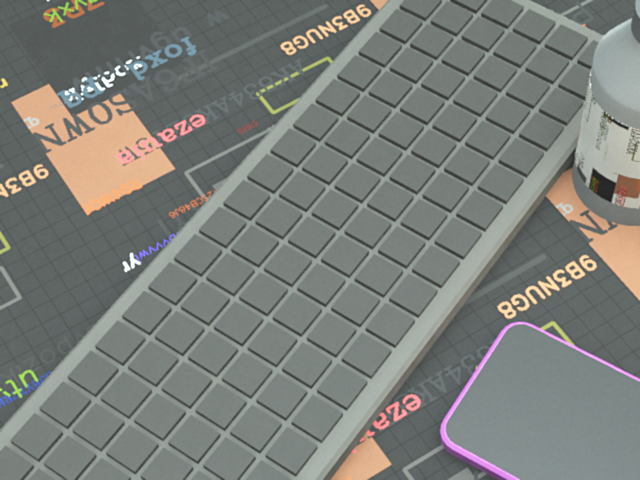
Operator: Give an estimate of the distance between point (322, 248) and point (150, 1). Answer in cm. A rough figure will do. Format: JSON
Robot: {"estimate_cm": 20}
Operator: Guess how far point (302, 327) is from the lens. Answer in cm. A rough figure will do. Format: JSON
Robot: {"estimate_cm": 68}
Operator: Let me know the depth of the keyboard @ (322, 257). Answer in cm. A rough figure will do. Format: JSON
Robot: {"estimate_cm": 70}
Operator: Let me check the distance from point (259, 447) to the keyboard @ (322, 257). Answer in cm. A rough figure will do. Format: JSON
Robot: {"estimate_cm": 10}
Operator: Of point (128, 437) and point (150, 1), which is a longer way from the camera? Format: JSON
Robot: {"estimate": "point (150, 1)"}
Operator: Could you estimate how far point (259, 447) is from the camera in cm? A rough figure will do. Format: JSON
Robot: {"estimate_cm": 65}
Operator: Depth reading at point (141, 389) in cm? A rough figure will do. Format: JSON
Robot: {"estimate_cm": 66}
